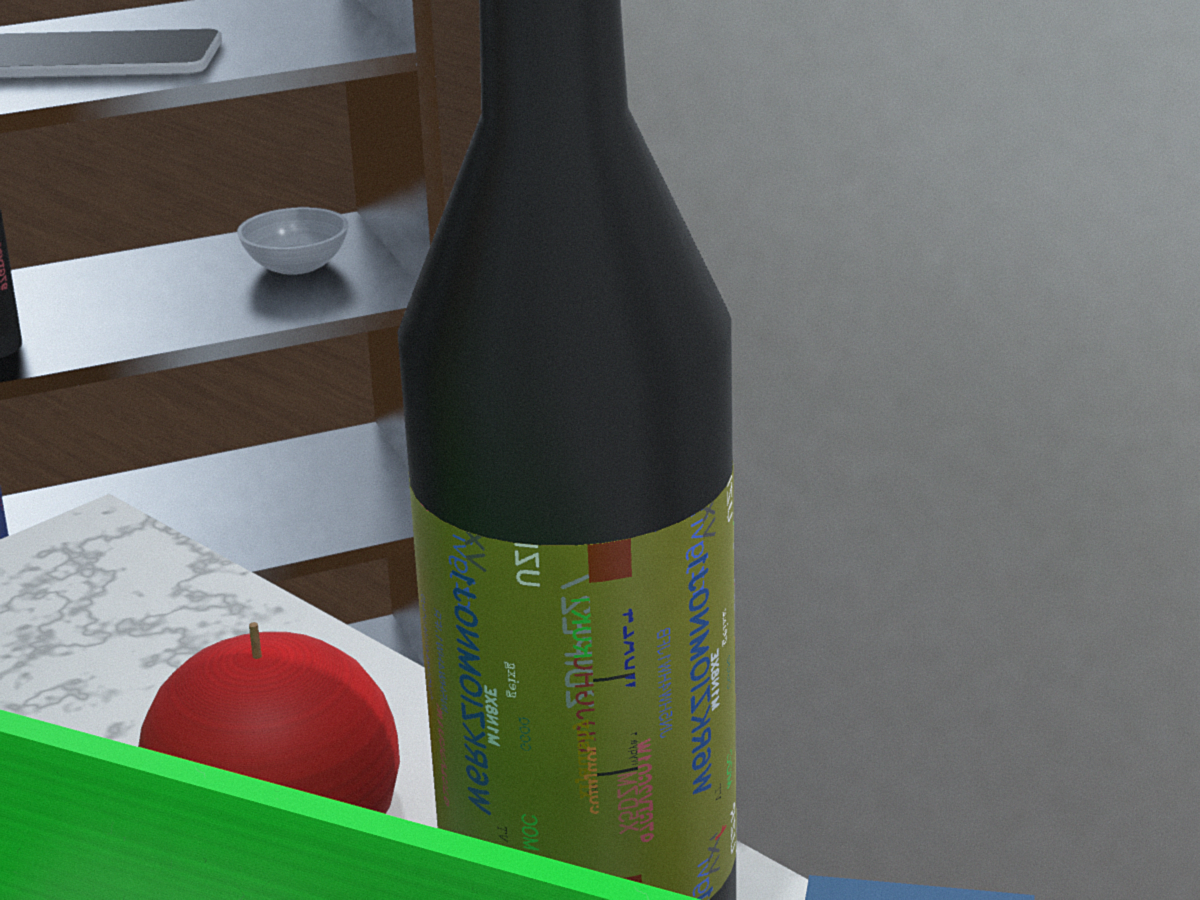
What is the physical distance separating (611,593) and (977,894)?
11.9 cm

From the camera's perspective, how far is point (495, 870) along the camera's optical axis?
451 mm

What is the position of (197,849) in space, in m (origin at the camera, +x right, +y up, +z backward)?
(-0.085, -0.085, -0.488)

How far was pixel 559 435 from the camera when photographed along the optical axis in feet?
1.623

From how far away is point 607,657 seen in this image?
0.521 metres

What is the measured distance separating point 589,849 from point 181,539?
32.2 centimetres

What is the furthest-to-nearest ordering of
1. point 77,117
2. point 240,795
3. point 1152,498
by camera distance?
1. point 77,117
2. point 1152,498
3. point 240,795

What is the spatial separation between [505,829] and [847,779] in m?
0.450

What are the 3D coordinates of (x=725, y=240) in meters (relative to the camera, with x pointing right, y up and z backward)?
(0.050, 0.083, -0.916)

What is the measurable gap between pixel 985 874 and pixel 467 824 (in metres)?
0.432

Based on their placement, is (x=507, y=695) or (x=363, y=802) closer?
(x=507, y=695)

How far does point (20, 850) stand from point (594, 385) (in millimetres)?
166

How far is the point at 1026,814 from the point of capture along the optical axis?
2.975ft

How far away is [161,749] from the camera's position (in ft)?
2.028

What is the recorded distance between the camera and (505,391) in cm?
49.2

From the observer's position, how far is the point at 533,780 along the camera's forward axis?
537 mm

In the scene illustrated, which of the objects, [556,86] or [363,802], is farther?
[363,802]

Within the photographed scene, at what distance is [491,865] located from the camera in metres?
0.452

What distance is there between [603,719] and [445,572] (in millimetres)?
50

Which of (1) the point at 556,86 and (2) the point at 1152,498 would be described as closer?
(1) the point at 556,86

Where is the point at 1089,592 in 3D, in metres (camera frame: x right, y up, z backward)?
(0.179, -0.052, -0.843)

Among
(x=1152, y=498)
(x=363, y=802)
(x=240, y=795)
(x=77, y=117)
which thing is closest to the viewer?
(x=240, y=795)

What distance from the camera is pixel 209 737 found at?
61.0cm
